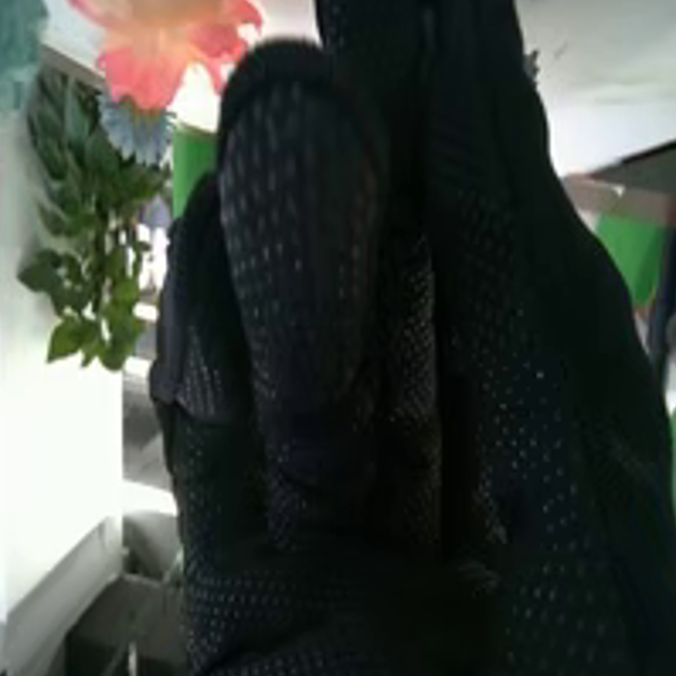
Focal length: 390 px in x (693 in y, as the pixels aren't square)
Range to the many-petalled pale blue-grey flower at (134, 130)? Answer: The many-petalled pale blue-grey flower at (134, 130) lies at roughly 0.20 meters from the camera.
please estimate depth for the surface at (1, 249) Answer: The camera is separated from the surface at (1, 249) by 2.19 meters.
What distance is the surface at (120, 249) from the camera at? Answer: The photo places the surface at (120, 249) at a depth of 2.55 meters.
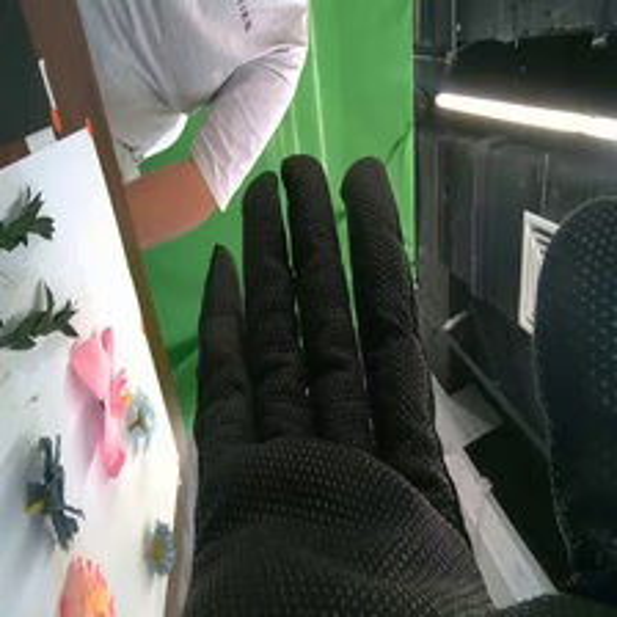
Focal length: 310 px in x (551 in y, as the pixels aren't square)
Range to the surface at (133, 521)? Answer: The surface at (133, 521) lies at roughly 0.32 meters from the camera.
please estimate depth for the surface at (106, 508) Answer: The camera is separated from the surface at (106, 508) by 0.28 meters.
What distance is the surface at (472, 406) from the camera at? Answer: The photo places the surface at (472, 406) at a depth of 3.47 meters.
